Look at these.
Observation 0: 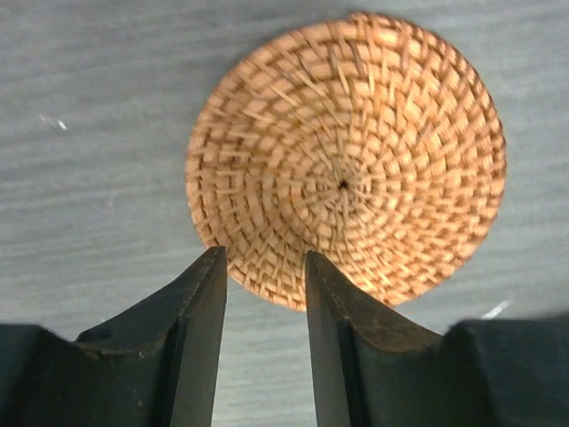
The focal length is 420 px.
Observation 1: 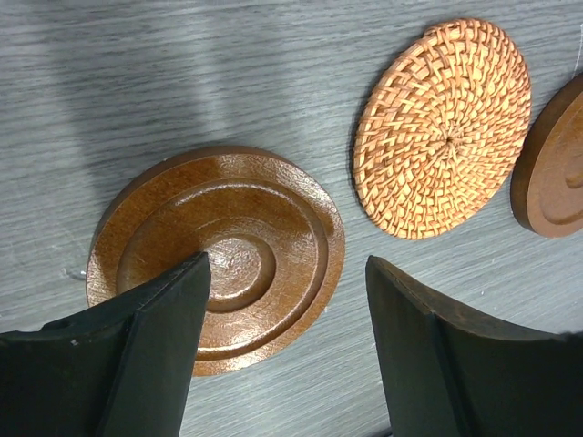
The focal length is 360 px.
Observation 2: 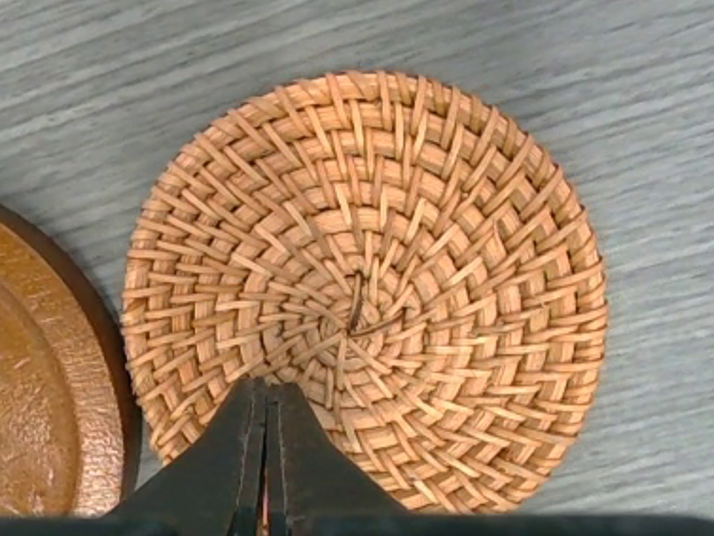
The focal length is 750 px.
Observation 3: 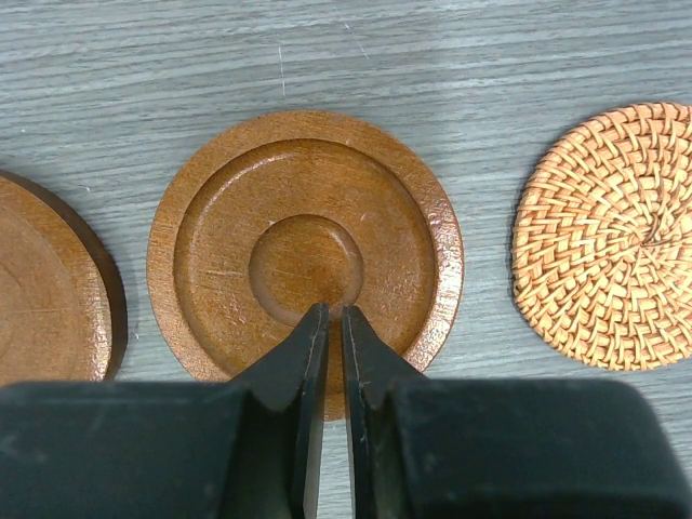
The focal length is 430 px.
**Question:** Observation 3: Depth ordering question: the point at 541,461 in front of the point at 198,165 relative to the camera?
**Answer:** Yes

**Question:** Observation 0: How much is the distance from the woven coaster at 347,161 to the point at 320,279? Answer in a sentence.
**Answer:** The direct distance between the woven coaster at 347,161 and the point at 320,279 works out to 46 millimeters.

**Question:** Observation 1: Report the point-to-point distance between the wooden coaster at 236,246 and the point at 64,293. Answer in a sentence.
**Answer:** From the wooden coaster at 236,246 to the point at 64,293 it is 69 millimeters.

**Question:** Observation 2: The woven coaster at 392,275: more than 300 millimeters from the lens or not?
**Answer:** No

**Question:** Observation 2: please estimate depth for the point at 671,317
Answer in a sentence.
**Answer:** The photo places the point at 671,317 at a depth of 153 millimeters.

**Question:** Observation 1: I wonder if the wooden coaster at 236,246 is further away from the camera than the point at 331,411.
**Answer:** No

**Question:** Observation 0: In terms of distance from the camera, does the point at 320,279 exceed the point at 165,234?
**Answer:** No

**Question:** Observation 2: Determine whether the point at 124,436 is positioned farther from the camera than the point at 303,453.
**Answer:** Yes

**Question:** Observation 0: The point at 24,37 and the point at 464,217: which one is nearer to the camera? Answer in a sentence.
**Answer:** Checking the point at 24,37 against the point at 464,217, the one with less depth is the point at 24,37.

